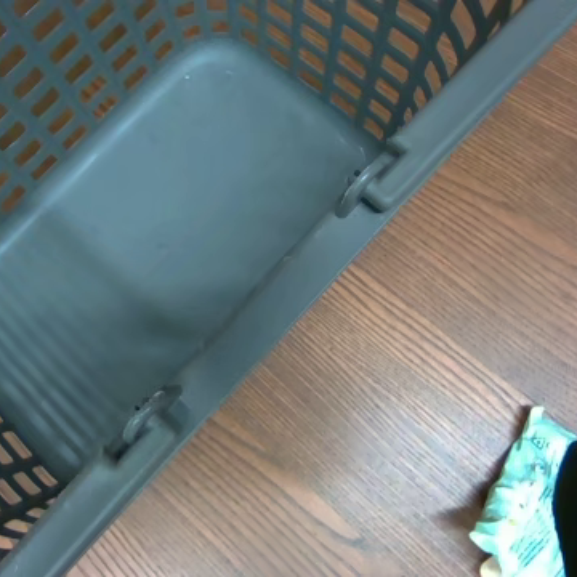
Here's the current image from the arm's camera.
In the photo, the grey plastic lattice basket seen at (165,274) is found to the left of the gripper.
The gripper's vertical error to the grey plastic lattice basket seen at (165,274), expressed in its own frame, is 106 mm down.
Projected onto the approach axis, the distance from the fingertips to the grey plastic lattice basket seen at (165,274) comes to 322 mm.
